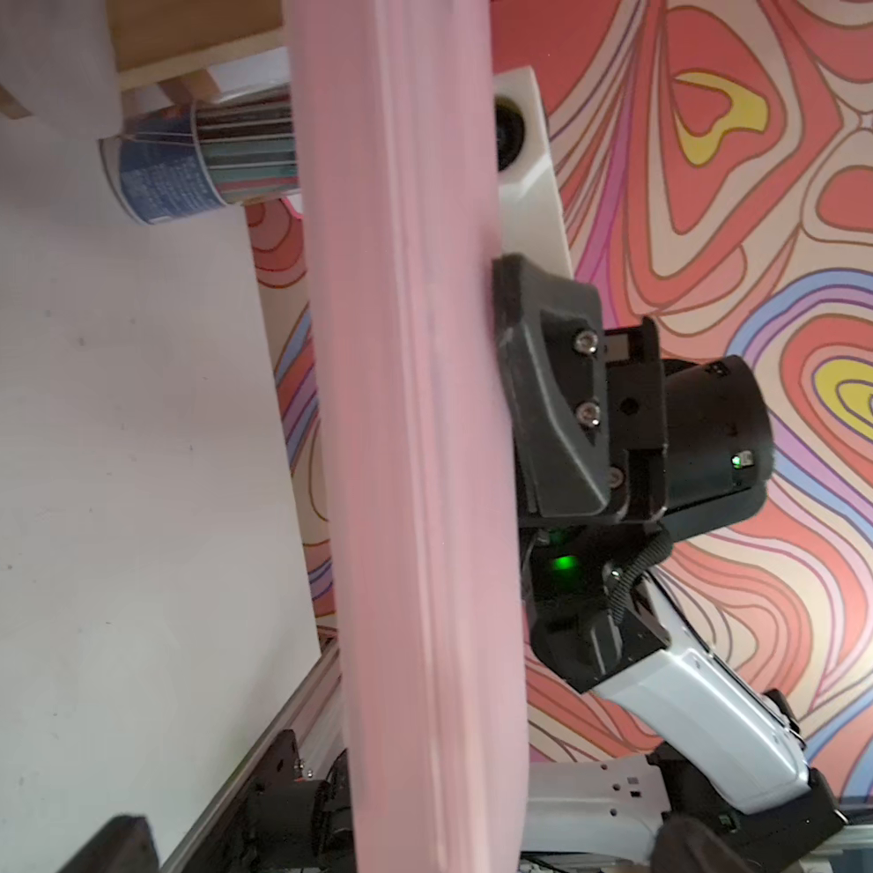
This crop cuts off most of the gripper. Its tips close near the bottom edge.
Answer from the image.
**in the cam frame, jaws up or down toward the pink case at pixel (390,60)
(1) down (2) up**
(2)

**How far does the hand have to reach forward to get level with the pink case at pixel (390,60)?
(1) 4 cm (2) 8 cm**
(1)

